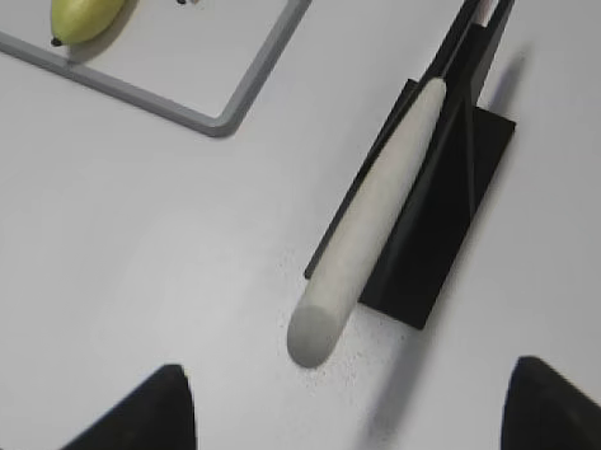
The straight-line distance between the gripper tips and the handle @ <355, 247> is 4.4 in.
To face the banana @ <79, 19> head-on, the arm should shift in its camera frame up.
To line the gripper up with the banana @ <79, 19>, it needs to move 6.5 in left.
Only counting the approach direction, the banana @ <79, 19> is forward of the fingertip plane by 13.0 in.
